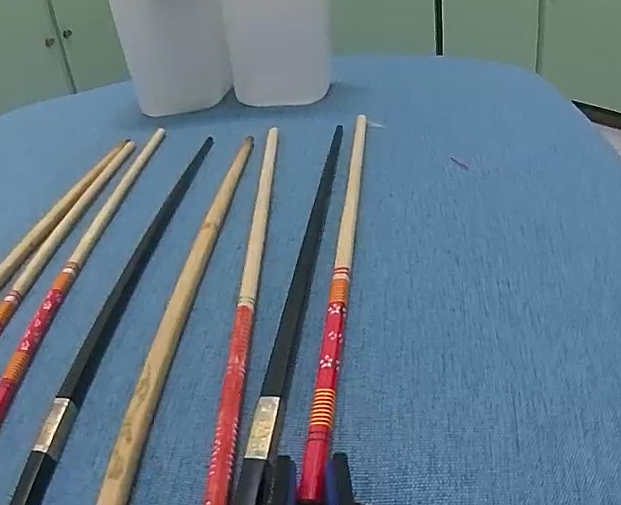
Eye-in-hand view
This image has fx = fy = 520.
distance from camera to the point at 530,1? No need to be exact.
roughly 149 centimeters
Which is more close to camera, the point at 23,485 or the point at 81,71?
the point at 23,485
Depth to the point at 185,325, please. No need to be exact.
roughly 17 centimeters
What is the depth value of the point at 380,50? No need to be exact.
roughly 191 centimeters
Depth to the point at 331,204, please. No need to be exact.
roughly 23 centimeters
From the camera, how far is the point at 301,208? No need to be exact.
roughly 23 centimeters
